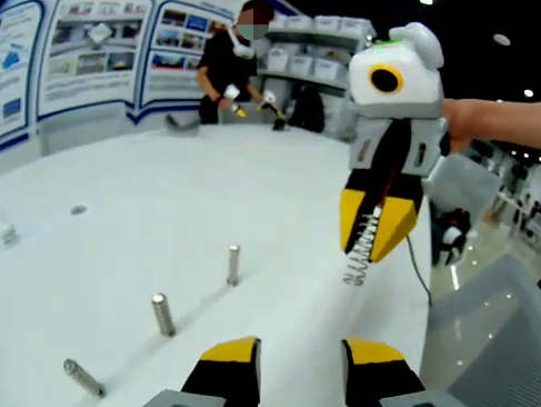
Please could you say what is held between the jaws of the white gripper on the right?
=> A coiled metal spring
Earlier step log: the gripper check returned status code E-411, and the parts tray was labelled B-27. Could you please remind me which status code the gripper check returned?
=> The gripper check returned status code E-411.
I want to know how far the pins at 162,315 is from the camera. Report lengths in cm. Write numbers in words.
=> Eighteen centimetres.
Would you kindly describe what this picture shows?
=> A hand-held gripper with yellow and black jaws holds a metal spring over a white table with three metal pins on it, while a person stands in front of display boards in the background.
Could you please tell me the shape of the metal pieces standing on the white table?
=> Cylindrical, like short rods
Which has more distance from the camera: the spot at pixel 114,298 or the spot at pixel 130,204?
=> The spot at pixel 130,204.
